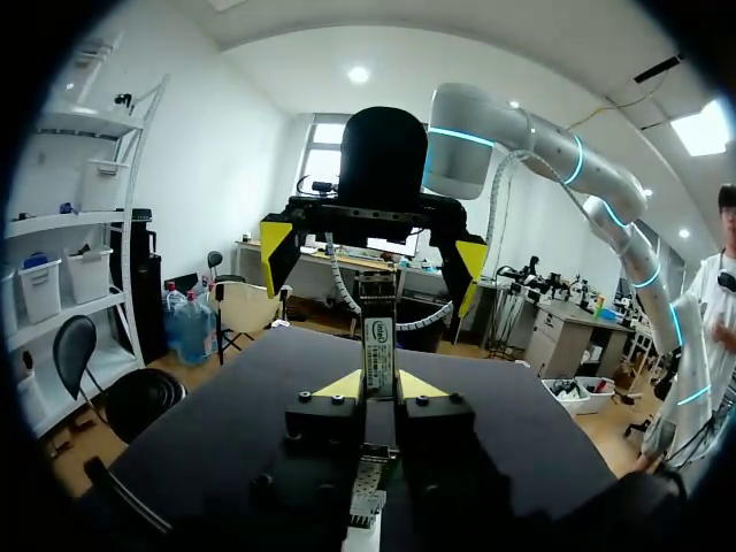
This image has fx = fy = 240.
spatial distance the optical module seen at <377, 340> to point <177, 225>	233.9cm
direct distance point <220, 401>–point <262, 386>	8.2cm
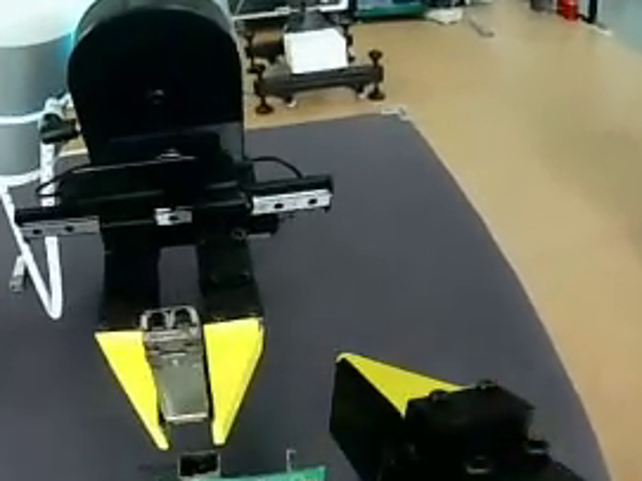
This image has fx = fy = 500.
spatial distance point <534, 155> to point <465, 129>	36.3cm
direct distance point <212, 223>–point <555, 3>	464.0cm
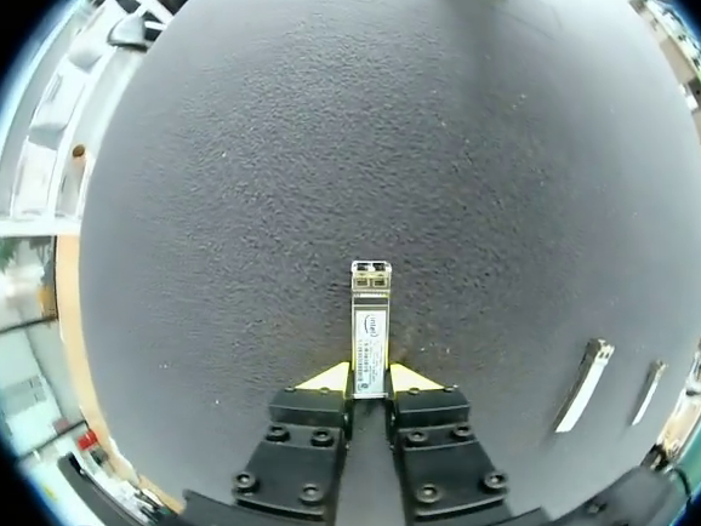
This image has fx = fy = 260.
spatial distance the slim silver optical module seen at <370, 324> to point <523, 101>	13.0cm
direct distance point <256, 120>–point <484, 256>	11.8cm
